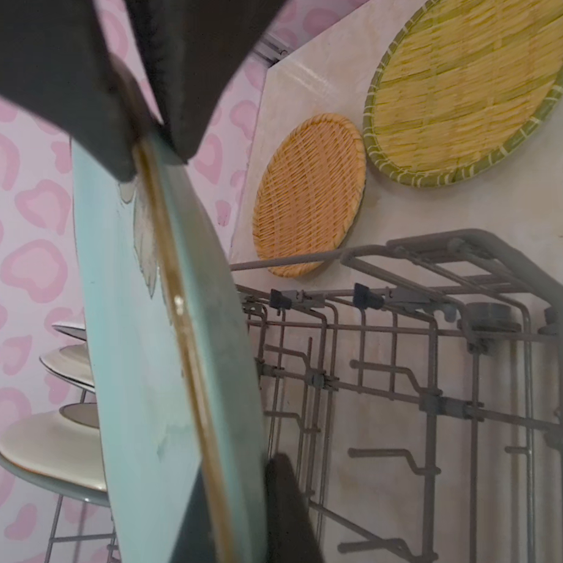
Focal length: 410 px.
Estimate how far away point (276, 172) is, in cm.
52.4
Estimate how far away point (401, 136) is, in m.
0.38
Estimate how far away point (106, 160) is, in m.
0.07
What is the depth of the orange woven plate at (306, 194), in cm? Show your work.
Physical size ≈ 15.2 cm
Opposite edges: (298, 254), (326, 114)
Size in pixels = √((326 − 298)² + (254 − 114)²) = 143 px
Depth = focal length × physical size ÷ size in pixels = 410 × 15.2 ÷ 143 = 43.6 cm
